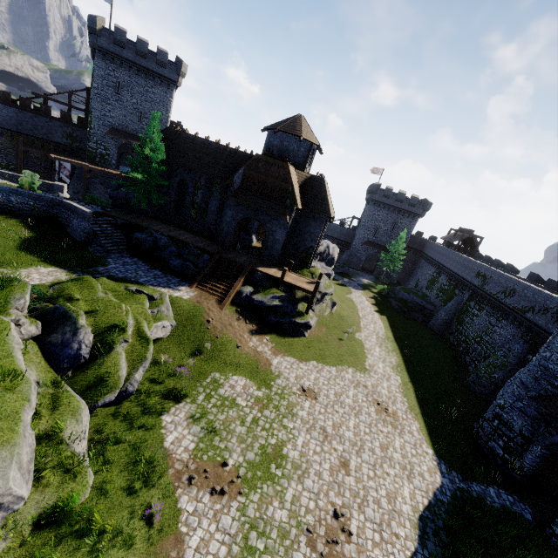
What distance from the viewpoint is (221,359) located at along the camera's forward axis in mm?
17797

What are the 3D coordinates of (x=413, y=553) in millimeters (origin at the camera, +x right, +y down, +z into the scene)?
(5356, 10903, 11094)

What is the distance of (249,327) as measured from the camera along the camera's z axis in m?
21.3

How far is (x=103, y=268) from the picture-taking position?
20.0 metres

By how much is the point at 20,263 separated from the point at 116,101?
1270 inches

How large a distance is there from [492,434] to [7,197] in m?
39.0

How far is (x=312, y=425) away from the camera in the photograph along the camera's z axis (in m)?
15.3

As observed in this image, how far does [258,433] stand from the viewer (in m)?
13.8

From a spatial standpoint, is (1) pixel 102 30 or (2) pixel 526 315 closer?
(2) pixel 526 315

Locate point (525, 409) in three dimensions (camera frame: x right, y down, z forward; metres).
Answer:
(15.10, 7.99, 17.11)

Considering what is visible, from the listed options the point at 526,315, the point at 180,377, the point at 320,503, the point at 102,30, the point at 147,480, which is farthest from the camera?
the point at 102,30

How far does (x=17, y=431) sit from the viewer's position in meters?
7.70

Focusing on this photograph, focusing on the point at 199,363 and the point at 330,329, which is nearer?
the point at 199,363

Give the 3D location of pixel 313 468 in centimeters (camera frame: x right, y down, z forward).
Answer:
(160, 883, 1299)

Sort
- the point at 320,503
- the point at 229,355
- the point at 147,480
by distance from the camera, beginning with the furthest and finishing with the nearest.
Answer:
the point at 229,355
the point at 320,503
the point at 147,480

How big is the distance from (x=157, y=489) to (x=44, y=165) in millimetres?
47156

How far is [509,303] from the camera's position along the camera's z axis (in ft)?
87.8

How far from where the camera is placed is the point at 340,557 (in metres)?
10.1

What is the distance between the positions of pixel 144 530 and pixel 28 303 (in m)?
10.1

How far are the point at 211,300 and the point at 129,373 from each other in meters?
8.57

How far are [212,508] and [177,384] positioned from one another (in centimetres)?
637

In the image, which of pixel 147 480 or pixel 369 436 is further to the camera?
pixel 369 436

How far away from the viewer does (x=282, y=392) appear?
17.0 metres
